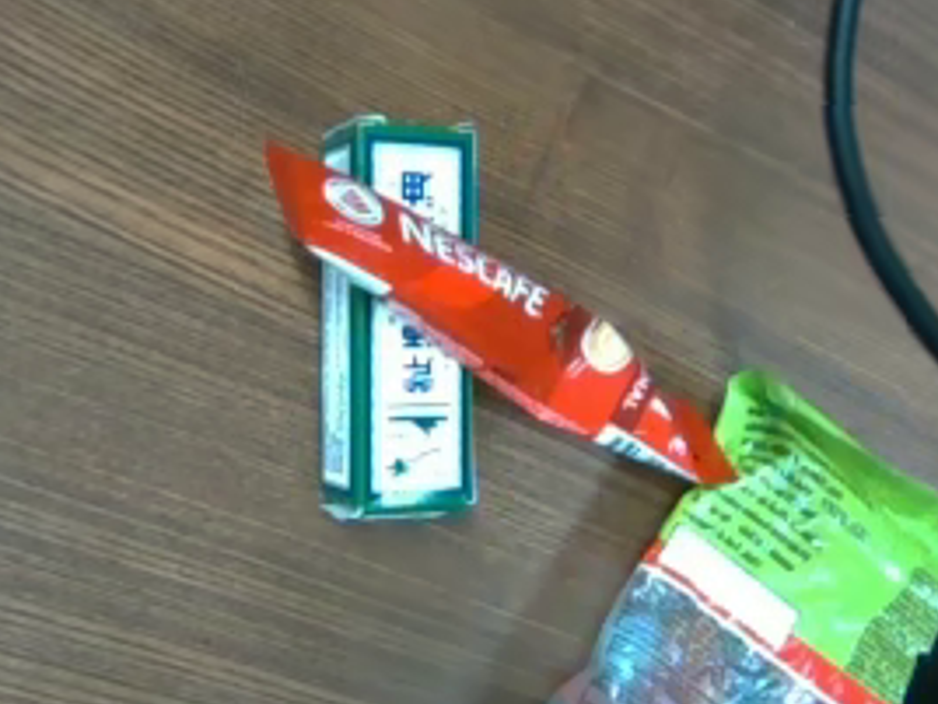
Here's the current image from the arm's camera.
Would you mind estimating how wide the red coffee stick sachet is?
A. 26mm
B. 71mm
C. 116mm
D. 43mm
A
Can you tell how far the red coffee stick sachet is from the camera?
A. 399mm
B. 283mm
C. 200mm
B
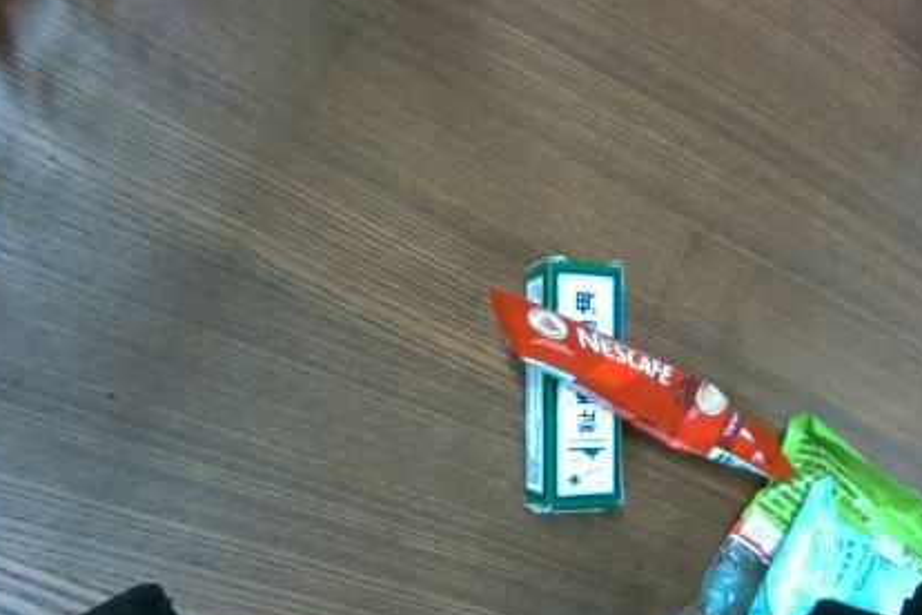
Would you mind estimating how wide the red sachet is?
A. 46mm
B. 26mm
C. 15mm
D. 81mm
B
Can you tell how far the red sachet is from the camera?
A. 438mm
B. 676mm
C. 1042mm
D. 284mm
D
